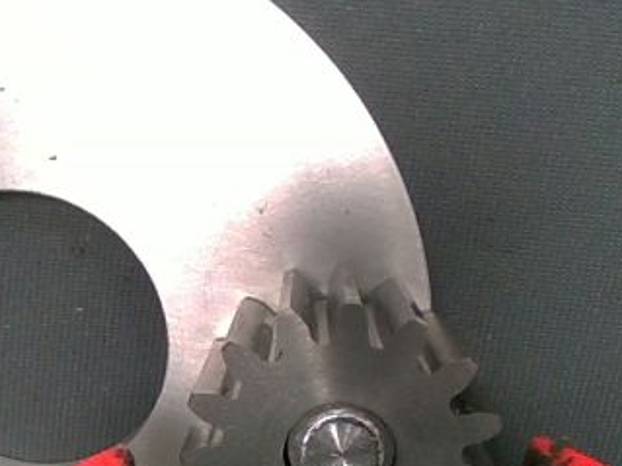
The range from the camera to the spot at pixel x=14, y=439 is 13.0cm.
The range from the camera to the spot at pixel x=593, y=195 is 12.7cm.
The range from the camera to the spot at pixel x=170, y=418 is 12.4cm.
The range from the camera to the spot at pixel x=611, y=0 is 12.4cm.
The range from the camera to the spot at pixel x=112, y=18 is 11.6cm.
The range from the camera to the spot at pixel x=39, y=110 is 11.8cm.
